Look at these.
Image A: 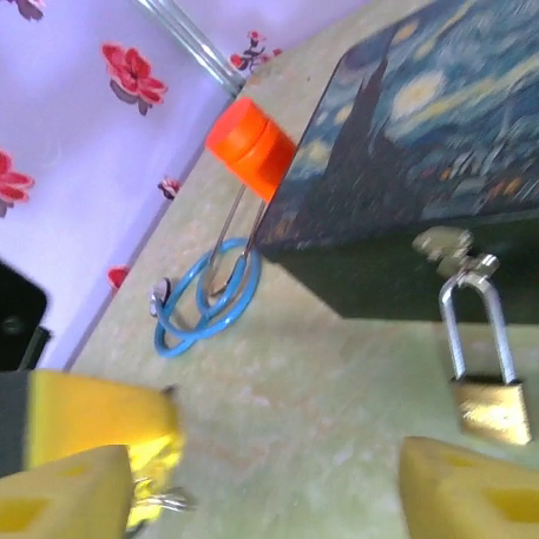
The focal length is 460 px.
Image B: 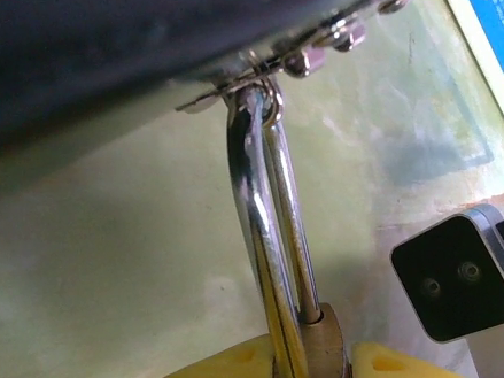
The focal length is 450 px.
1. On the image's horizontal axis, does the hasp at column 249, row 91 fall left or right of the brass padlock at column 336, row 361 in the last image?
Left
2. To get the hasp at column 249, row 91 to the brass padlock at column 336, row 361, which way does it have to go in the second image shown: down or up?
Down
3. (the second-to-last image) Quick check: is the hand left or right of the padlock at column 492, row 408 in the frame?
Left
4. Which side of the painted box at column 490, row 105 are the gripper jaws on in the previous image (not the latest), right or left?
Left
